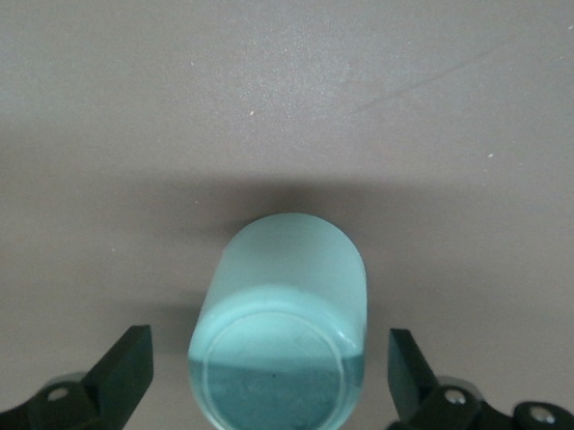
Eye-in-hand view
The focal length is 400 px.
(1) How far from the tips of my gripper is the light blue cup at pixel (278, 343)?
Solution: 1.8 inches.
